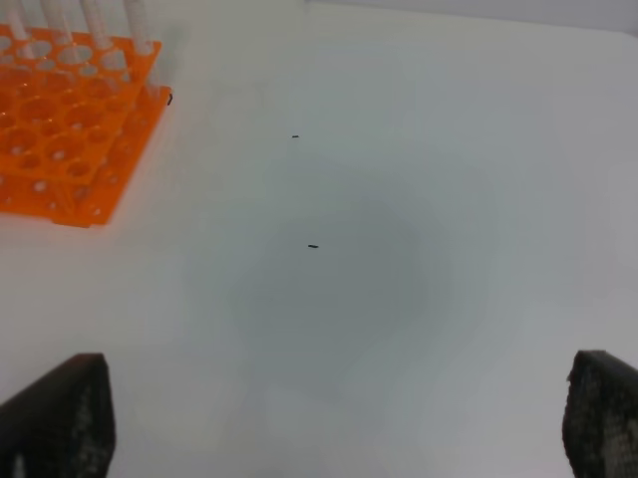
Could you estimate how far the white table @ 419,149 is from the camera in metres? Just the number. 0.502
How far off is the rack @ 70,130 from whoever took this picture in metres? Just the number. 0.436
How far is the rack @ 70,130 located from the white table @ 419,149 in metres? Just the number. 0.271
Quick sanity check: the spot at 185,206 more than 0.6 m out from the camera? no
